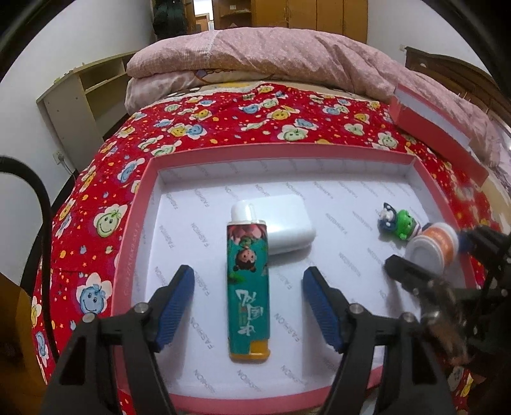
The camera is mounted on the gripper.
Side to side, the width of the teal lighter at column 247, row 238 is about 2.2 centimetres.
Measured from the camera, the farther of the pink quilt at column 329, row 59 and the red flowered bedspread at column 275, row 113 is the pink quilt.
